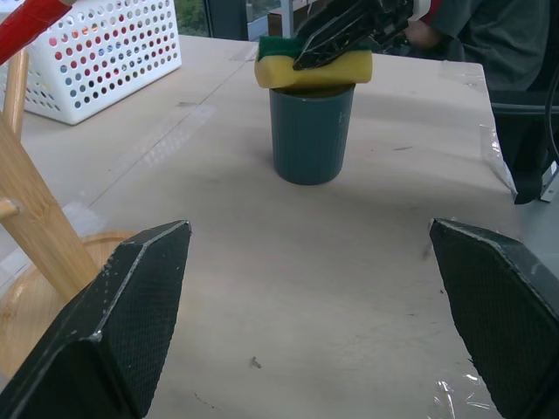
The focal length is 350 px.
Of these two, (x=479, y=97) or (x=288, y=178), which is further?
(x=479, y=97)

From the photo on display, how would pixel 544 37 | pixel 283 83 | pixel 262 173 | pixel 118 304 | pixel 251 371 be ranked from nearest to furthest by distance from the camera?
pixel 118 304
pixel 251 371
pixel 283 83
pixel 262 173
pixel 544 37

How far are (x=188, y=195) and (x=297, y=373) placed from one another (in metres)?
0.199

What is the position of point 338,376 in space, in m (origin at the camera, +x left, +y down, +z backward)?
(-0.035, 0.100, -0.206)

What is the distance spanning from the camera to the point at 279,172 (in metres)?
0.349

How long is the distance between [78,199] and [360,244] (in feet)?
0.893

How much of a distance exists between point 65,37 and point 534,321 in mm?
491

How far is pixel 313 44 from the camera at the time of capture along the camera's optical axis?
0.857 feet

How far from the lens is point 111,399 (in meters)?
0.060

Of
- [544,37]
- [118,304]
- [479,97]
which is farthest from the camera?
[544,37]

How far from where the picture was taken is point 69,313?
0.060 metres

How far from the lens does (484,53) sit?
81.1cm

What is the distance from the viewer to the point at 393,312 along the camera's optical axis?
0.777 ft

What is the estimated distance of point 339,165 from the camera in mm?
344

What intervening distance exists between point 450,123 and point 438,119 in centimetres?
1.6

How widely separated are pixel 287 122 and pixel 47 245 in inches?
7.87

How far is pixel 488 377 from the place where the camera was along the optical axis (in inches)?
2.88

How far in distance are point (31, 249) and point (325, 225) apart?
0.687ft

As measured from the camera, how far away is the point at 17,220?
0.180 meters

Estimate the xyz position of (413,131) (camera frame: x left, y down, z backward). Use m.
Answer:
(-0.161, -0.095, -0.413)

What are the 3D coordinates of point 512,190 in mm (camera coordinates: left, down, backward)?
(-225, -19, -330)

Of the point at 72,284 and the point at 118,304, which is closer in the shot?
the point at 118,304

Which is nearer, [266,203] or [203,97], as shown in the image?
[266,203]
